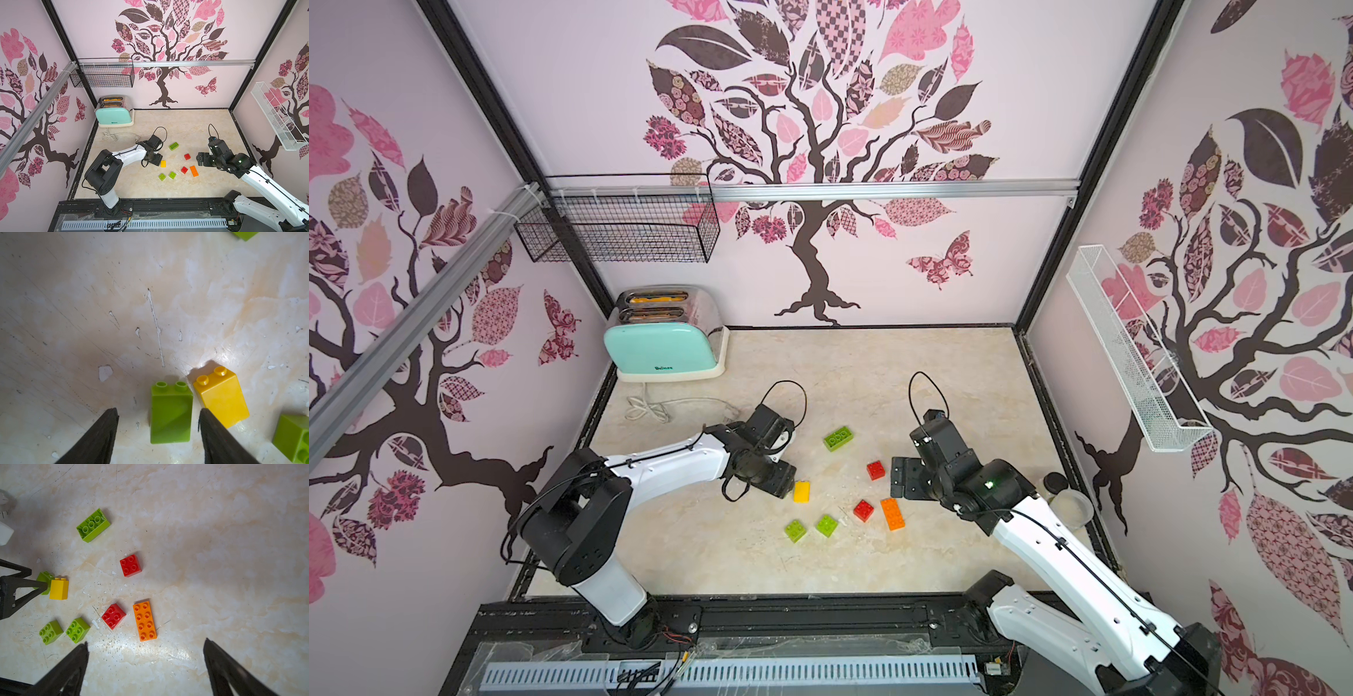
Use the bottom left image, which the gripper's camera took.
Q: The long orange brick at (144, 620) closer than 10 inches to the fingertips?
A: Yes.
